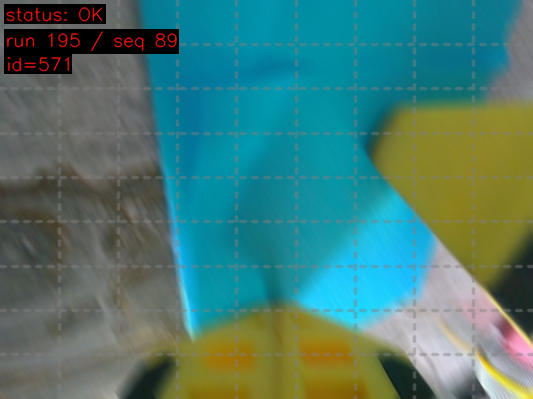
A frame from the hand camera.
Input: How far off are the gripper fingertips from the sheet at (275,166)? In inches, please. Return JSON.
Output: {"result_in": 1.9}
